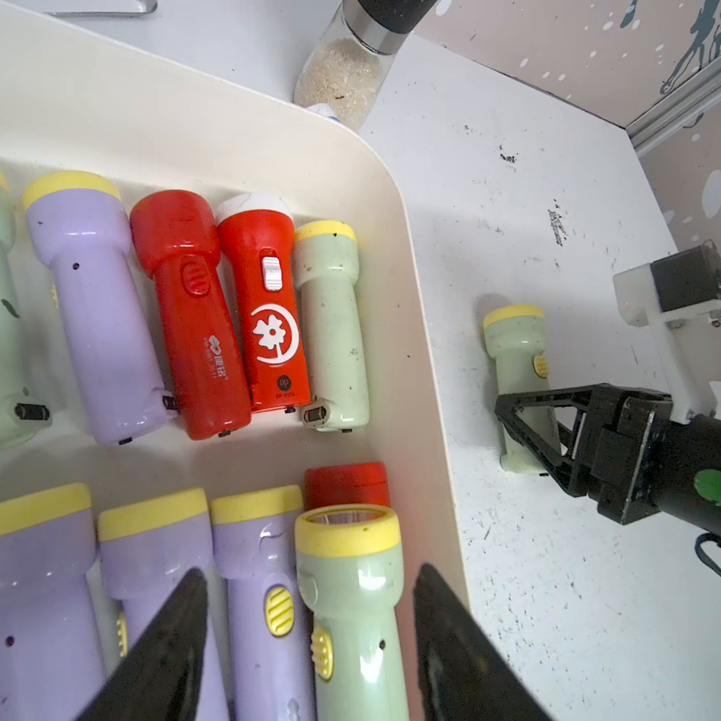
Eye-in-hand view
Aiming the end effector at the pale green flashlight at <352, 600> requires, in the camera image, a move down.
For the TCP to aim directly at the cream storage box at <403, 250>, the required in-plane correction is 2 inches to the right and 1 inch up.
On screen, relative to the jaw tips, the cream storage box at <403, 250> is higher.
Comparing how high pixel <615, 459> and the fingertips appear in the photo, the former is higher.
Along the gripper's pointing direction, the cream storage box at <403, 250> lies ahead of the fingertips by 7 inches.
